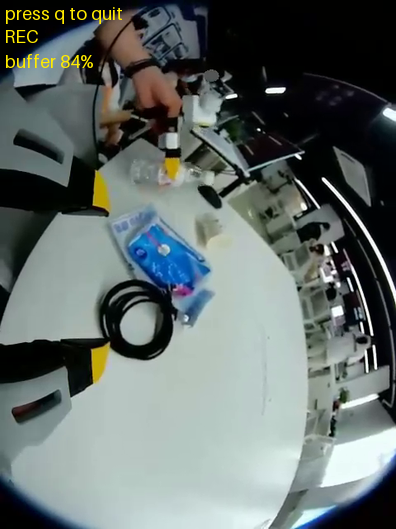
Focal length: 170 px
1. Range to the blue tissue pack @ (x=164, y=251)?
288 mm.
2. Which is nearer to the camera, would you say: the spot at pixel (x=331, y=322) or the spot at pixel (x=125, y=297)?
The spot at pixel (x=125, y=297).
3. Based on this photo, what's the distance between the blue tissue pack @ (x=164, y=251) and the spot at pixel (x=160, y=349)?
155 mm.
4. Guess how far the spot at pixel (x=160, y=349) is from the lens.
223 mm.
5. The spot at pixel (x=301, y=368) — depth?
636 mm.
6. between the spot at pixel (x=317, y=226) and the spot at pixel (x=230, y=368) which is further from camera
The spot at pixel (x=317, y=226).
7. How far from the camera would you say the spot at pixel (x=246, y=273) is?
532 mm.
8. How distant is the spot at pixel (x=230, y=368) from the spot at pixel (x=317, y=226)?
3574 mm.
